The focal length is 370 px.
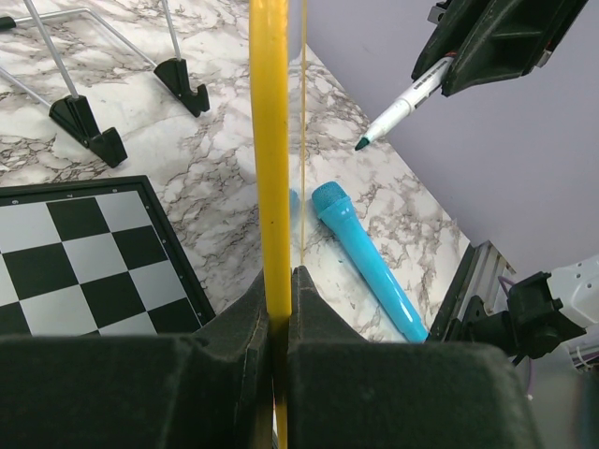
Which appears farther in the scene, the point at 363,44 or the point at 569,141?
the point at 363,44

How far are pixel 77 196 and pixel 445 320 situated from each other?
0.507 m

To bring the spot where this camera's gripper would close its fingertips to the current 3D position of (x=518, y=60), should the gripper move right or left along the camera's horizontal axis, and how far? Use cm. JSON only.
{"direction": "right", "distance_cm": 13.2}

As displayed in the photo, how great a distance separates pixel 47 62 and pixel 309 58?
0.512m

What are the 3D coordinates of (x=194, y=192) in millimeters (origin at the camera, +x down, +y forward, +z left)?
(-39, 393, 116)

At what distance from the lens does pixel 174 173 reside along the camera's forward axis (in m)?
0.390

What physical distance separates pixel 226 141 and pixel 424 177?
50.4 cm

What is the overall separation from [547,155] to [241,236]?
604 mm

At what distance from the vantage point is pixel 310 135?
0.599 m

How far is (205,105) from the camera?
44.9cm

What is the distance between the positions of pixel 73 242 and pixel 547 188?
2.527 ft

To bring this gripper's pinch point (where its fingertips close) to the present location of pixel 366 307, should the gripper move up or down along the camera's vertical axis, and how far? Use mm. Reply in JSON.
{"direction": "down", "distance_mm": 80}

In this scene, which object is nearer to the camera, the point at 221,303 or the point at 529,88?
the point at 221,303

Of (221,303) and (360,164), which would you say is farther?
(360,164)

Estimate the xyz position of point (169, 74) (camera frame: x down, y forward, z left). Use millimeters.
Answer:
(-182, 429, 156)

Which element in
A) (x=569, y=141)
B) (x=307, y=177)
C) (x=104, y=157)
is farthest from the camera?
(x=569, y=141)

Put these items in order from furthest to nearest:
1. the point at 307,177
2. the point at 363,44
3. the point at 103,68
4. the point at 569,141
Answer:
the point at 363,44
the point at 569,141
the point at 307,177
the point at 103,68

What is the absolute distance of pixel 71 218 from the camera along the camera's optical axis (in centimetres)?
28.0

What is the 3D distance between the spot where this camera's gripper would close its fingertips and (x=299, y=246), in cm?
29.5

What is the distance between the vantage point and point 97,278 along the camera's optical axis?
0.883 ft

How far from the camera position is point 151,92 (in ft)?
1.417

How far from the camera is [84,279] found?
26.3cm

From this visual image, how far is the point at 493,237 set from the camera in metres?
0.783

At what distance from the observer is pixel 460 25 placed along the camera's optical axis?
180 mm

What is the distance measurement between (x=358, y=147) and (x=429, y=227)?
56.5cm

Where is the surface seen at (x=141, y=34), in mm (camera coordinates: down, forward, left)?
(-256, 477, 211)

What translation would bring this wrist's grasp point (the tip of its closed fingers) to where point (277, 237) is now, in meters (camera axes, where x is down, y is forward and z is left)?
(-0.017, -0.070, -0.001)
